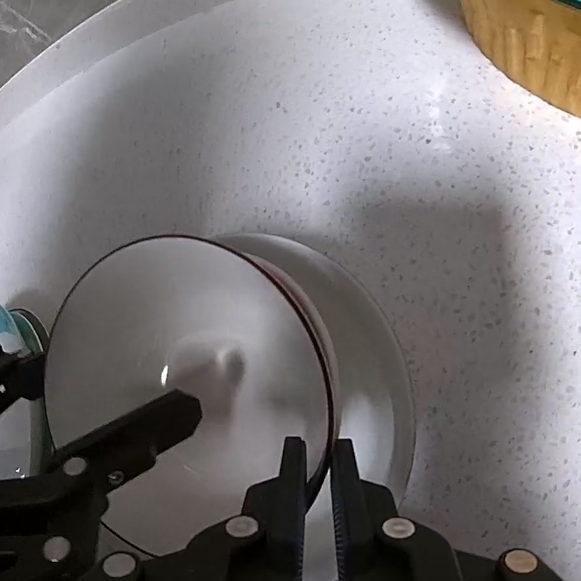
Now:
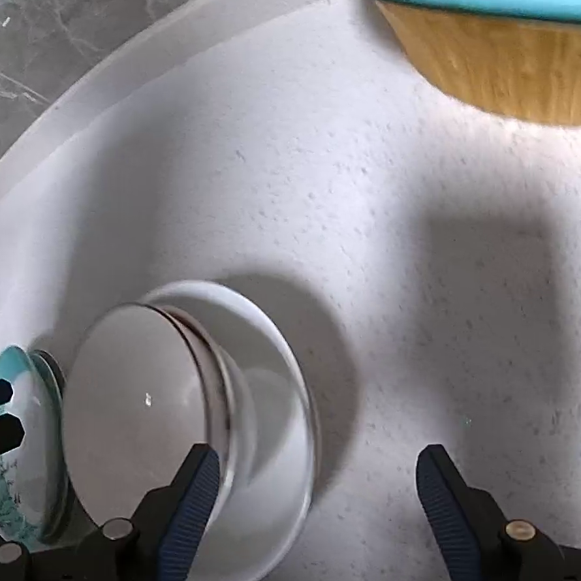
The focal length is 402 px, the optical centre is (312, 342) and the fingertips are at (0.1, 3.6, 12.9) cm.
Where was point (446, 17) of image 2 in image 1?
[560, 10]
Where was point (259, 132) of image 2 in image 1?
[304, 85]
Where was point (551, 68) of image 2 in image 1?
out of view
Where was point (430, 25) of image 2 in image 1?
[532, 13]
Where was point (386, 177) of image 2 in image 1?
[452, 151]
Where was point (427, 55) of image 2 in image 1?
[511, 40]
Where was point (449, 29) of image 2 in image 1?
[552, 21]
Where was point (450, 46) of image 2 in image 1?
[544, 37]
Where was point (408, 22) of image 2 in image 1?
[505, 5]
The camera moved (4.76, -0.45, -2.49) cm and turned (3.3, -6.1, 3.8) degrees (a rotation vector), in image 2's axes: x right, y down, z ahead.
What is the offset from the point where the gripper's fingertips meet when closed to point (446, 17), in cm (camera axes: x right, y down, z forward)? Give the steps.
In image 1: (560, 10)
Lens distortion: too large to triangulate
Estimated depth ≈ 12.1 cm
Right of the camera ≈ 5.7 cm
Down from the camera ≈ -13.8 cm
Offset = (right, down, depth) − fingertips = (5.7, -13.8, 12.1) − (0.1, 3.6, 12.9) = (5.6, -17.4, -0.8) cm
Is that point where the fingertips would close? no
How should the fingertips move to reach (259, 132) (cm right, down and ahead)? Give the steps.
In image 1: (304, 85)
Lens distortion: large, but it mostly cancels out here
With the camera's turn undone = (304, 85) rotated by (-3.3, 6.1, -3.8) degrees = (331, 116)
Shift in x = 331 − 259 = 72 px
Pixels from centre = 331 − 312 = 19 px
Depth = (focal length × move right − pixels from centre × move ahead) ÷ shift = (402 × 4.76 − 19 × (-2.49)) ÷ 72 = (1913.52 − (-47.31)) ÷ 72 = 1960.83 ÷ 72 = 27.2 cm
Right of the camera ≈ -4.0 cm
Down from the camera ≈ -15.9 cm
Offset = (right, down, depth) − fingertips = (-4.0, -15.9, 27.2) − (0.1, 3.6, 12.9) = (-4.1, -19.5, 14.3) cm
Is that point where the fingertips would close? no
